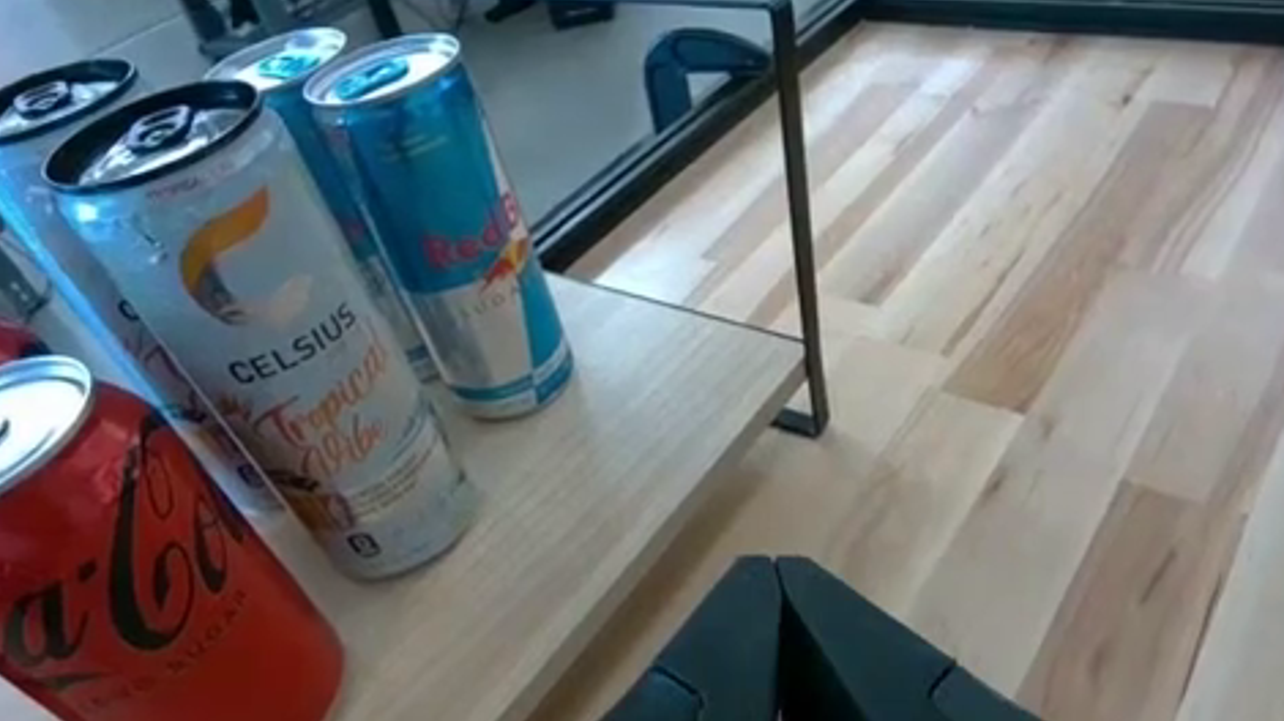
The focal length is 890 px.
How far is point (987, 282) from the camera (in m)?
0.44
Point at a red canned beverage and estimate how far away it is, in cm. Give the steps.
Position in the image: (64, 544)
Endpoints: (21, 686), (190, 451)
Apparent size = sqrt((190 - 21)^2 + (686 - 451)^2) = 289 px
Real size: about 6.6 cm
Depth = focal length * real size / apparent size = 890 * 6.6 / 289 = 20.3 cm
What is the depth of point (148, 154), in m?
0.21
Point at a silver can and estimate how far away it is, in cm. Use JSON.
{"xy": [189, 200], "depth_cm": 20.7}
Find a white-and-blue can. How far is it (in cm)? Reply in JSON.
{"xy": [392, 96], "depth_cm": 26.9}
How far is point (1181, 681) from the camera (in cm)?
27.7
